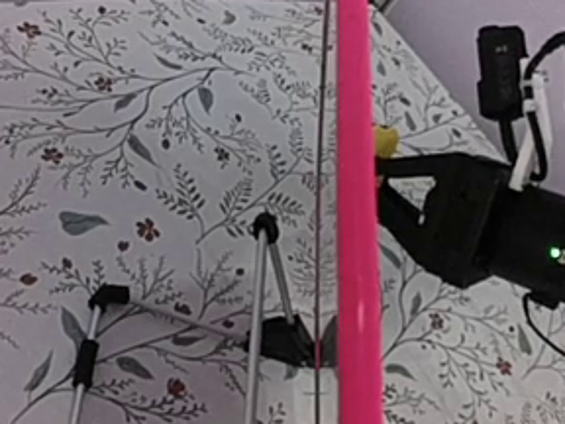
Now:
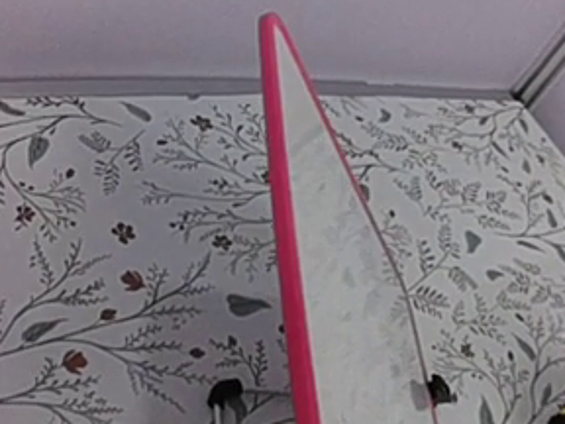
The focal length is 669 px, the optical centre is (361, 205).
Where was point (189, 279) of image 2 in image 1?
[16, 198]
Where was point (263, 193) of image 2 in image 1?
[97, 100]
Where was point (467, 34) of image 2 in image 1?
out of view
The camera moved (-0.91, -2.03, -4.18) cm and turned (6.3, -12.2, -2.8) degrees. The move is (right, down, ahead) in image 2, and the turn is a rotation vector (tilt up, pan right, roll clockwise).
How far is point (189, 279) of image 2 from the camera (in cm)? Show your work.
Same point in image 1: (16, 198)
Lens distortion: too large to triangulate
Depth ≈ 44.8 cm
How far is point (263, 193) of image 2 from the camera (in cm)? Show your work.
Same point in image 1: (97, 100)
Lens distortion: too large to triangulate
Depth ≈ 53.9 cm
